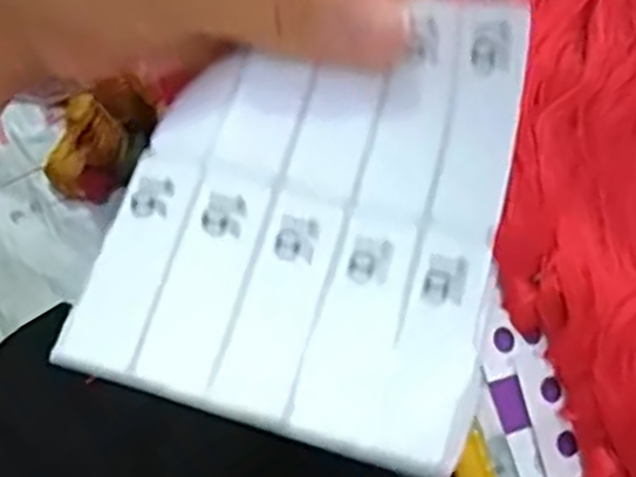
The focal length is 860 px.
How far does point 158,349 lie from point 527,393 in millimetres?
248

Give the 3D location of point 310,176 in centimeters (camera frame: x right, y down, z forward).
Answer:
(-0.2, -1.4, 19.6)

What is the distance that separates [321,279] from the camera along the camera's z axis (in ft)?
0.63

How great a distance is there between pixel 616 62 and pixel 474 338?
0.24 m

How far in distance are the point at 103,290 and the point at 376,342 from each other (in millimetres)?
61

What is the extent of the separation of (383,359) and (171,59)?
9.5 centimetres

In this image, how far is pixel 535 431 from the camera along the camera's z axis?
0.38 meters

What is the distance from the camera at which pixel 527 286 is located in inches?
15.13

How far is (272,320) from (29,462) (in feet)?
1.15

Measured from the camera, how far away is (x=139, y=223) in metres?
0.19

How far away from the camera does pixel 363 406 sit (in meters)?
0.18

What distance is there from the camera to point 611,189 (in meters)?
0.38

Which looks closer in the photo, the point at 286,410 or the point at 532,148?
the point at 286,410

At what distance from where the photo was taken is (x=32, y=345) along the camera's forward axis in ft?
1.70

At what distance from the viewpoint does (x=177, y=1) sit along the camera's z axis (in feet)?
0.63

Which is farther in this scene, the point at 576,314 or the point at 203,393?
the point at 576,314

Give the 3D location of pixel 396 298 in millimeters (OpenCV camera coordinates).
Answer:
(17, 13, 190)

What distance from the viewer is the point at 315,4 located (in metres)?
0.19

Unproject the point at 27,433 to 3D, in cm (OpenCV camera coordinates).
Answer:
(-16.4, 11.0, 48.5)

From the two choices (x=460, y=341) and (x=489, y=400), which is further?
(x=489, y=400)

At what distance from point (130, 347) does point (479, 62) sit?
9.8 centimetres
